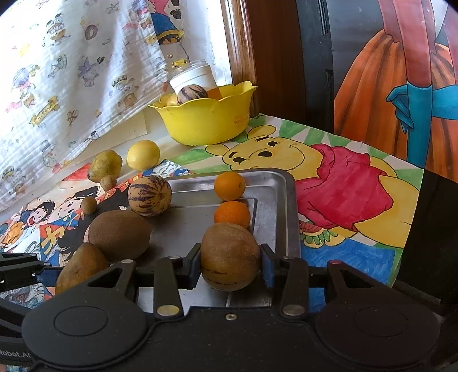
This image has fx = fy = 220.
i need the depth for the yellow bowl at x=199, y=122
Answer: Close to 0.341 meters.
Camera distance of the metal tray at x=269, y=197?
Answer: The camera is 0.237 meters from the metal tray at x=269, y=197.
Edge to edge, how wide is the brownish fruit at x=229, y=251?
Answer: Just about 0.036 meters.
